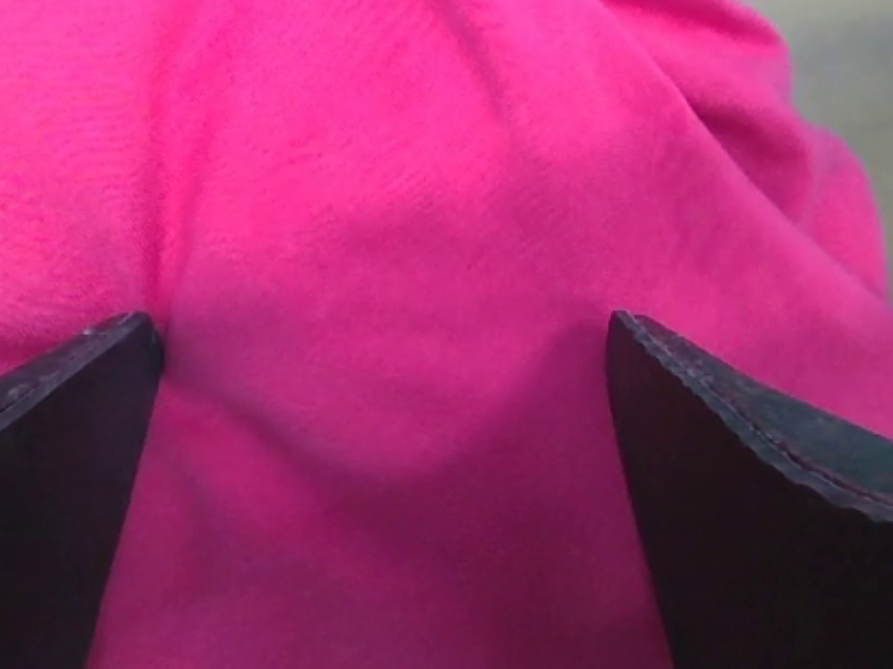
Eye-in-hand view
Within 0.01 m, is the end effector aimed at the cloth located at (x=366, y=140)? Reply YES or NO.

NO

How far forward must the end effector still travel before its fingertips come level with the cloth located at (x=366, y=140), in m? Leave out the unit.

0.025

